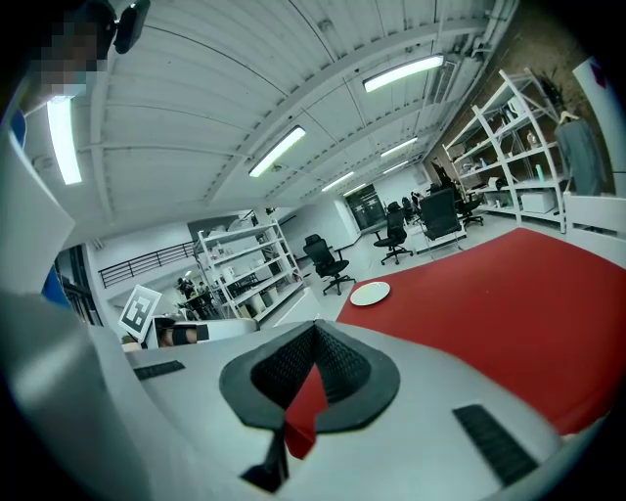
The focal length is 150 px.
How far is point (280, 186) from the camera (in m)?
3.910
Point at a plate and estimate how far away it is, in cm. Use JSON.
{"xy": [371, 293], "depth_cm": 50.9}
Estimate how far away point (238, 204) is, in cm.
347.8
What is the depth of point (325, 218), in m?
4.967
